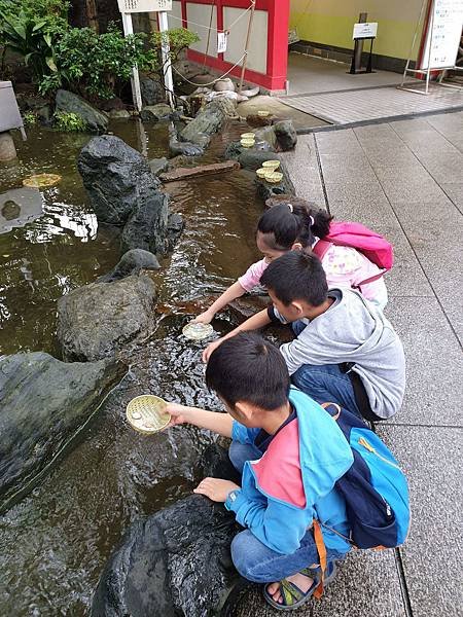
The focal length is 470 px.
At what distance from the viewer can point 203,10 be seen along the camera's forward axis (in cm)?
1205

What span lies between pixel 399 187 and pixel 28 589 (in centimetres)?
531

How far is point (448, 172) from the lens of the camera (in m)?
5.94

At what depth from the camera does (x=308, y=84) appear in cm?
1048

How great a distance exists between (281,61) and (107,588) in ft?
32.8

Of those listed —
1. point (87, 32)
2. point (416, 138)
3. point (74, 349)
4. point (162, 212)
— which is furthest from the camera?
point (87, 32)

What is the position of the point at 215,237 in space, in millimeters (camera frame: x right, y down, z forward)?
(-161, -722, 4715)

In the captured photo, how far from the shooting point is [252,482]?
1.75 metres

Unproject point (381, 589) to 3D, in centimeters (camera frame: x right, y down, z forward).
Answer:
(59, 111, 184)

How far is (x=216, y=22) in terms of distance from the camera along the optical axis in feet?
37.6

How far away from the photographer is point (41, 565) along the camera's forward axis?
80.0 inches

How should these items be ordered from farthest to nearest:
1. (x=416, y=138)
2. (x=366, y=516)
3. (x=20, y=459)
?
(x=416, y=138), (x=20, y=459), (x=366, y=516)

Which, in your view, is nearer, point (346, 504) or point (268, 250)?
point (346, 504)

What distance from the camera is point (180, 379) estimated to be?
3016 mm

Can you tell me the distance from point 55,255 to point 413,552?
161 inches

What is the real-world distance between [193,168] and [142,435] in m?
4.39

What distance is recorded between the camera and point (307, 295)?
2.00m

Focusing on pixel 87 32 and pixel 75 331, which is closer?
pixel 75 331

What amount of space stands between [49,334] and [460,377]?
2911mm

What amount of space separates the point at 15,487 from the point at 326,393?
5.29 ft

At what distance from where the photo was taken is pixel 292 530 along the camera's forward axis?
1.51 m

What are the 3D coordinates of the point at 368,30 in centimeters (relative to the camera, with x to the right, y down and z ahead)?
(312, -632, 1061)

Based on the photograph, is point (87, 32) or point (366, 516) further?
point (87, 32)
